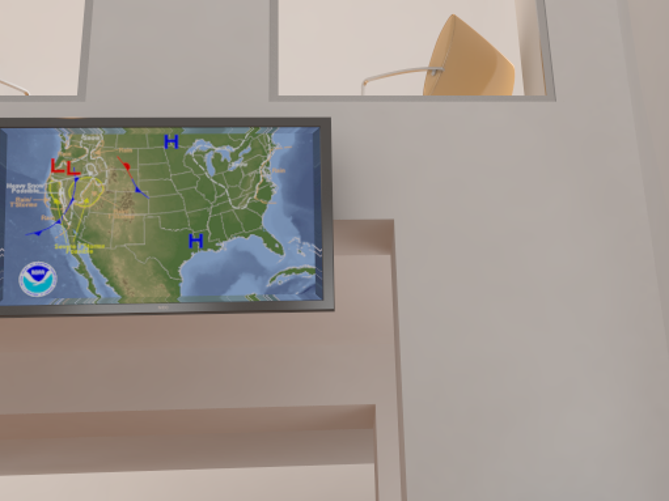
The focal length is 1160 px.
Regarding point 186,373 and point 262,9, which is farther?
point 186,373

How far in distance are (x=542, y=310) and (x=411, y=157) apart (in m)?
0.91

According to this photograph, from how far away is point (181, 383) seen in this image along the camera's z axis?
7264 millimetres

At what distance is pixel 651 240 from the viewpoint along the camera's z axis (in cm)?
497

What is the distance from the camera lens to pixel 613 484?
4.48 metres

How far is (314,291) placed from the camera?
477 centimetres

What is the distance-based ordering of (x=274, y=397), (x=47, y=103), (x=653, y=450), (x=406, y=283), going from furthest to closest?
(x=274, y=397)
(x=47, y=103)
(x=406, y=283)
(x=653, y=450)

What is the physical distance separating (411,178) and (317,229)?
544mm

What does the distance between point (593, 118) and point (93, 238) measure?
226cm

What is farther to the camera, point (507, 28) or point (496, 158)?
point (507, 28)

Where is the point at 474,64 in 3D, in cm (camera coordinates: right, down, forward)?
(65, -86, 540)

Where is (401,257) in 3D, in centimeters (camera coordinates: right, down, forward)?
(28, 3, 493)

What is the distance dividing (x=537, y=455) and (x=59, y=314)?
6.50ft

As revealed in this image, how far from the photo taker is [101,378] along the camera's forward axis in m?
7.28

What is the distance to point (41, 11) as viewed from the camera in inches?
217

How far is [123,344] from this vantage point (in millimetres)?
7290

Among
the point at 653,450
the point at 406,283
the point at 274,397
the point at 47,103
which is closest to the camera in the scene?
the point at 653,450

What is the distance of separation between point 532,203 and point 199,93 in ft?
5.12

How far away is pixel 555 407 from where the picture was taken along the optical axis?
463 cm

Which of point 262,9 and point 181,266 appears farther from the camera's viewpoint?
point 262,9

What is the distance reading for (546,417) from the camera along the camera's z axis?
4607 mm

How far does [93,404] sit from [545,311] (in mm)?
3418

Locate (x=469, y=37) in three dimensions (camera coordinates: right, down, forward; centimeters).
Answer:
(64, -100, 547)
